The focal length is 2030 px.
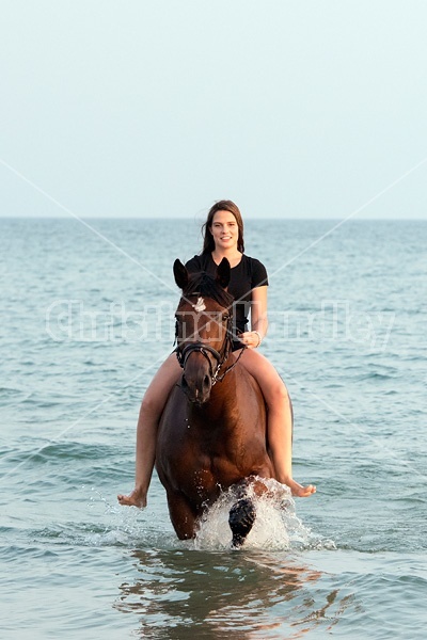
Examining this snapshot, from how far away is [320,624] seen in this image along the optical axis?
44.4 feet

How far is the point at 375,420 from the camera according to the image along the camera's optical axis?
29796 millimetres

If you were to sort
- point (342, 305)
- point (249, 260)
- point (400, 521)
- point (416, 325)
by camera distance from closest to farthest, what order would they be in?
point (249, 260), point (400, 521), point (416, 325), point (342, 305)

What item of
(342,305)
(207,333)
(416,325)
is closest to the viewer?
(207,333)

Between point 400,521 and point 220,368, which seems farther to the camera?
point 400,521

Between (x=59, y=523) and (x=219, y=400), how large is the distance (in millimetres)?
5689

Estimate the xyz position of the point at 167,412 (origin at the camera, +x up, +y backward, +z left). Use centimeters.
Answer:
(-70, -1535, 35)

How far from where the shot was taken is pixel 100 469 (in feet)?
79.0

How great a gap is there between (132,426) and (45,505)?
754 centimetres

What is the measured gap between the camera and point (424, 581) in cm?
1515

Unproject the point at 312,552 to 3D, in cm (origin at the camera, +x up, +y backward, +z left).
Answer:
(-197, -1725, -84)

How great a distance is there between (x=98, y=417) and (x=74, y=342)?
19.9 m

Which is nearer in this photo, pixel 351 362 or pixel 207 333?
pixel 207 333

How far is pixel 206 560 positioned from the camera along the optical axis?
16.3 meters

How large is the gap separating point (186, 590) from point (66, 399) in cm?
1848

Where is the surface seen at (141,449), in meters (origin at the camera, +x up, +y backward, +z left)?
(-1.03, -16.16, 0.57)

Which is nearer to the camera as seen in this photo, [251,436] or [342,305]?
[251,436]

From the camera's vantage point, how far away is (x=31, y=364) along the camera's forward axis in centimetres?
4215

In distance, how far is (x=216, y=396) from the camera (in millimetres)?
14263

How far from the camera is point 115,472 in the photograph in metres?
23.9

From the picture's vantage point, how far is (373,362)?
138 ft

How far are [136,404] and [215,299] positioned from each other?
60.7 ft

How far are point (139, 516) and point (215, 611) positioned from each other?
6.38 m
